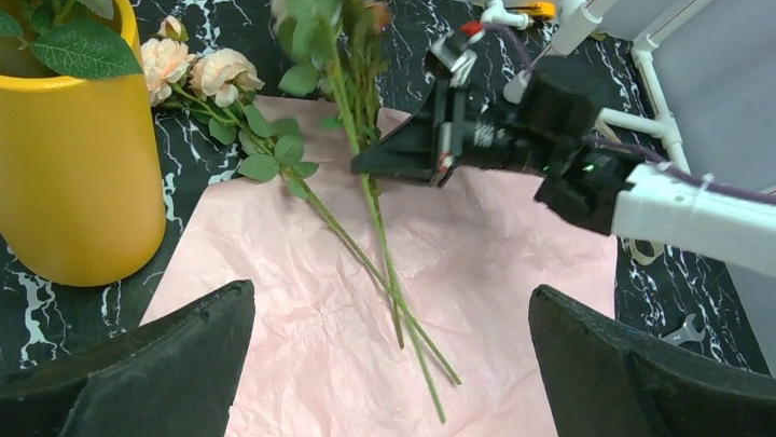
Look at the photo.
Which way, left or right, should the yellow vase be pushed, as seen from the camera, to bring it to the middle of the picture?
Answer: right
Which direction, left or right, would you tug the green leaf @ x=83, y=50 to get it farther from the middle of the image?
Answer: left
